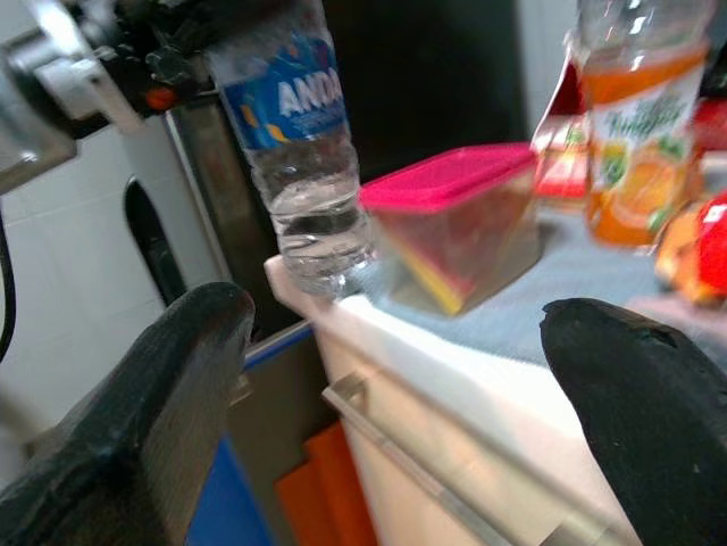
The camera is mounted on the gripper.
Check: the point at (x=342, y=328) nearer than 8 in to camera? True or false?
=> False.
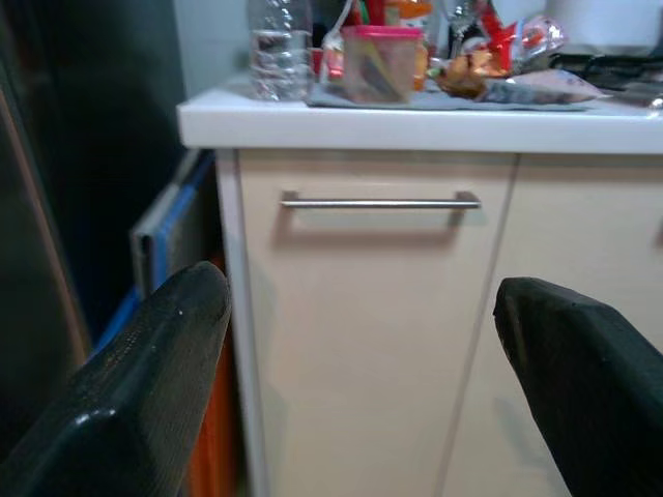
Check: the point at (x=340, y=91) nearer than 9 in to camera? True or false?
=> False.
